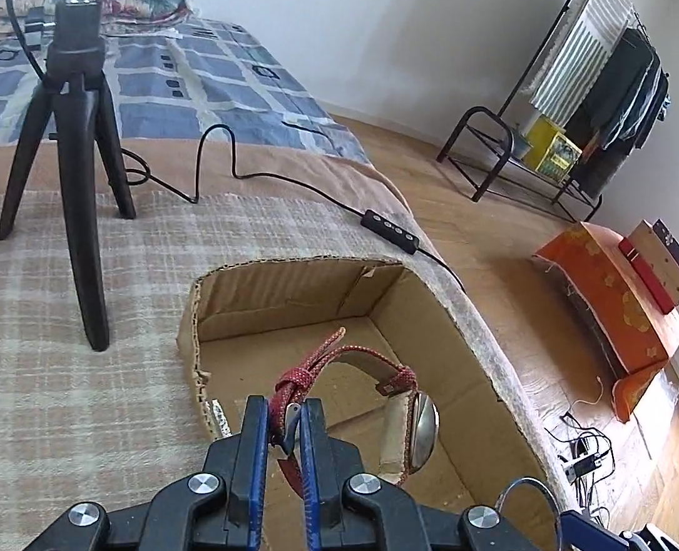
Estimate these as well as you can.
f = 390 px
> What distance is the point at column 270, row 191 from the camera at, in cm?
39.1cm
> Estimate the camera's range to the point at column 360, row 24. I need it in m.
1.403m
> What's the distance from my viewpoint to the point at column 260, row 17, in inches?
48.3in
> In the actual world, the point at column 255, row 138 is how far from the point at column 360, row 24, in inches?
50.7in
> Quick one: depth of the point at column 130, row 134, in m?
0.394m
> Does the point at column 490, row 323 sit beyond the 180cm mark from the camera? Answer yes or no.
No
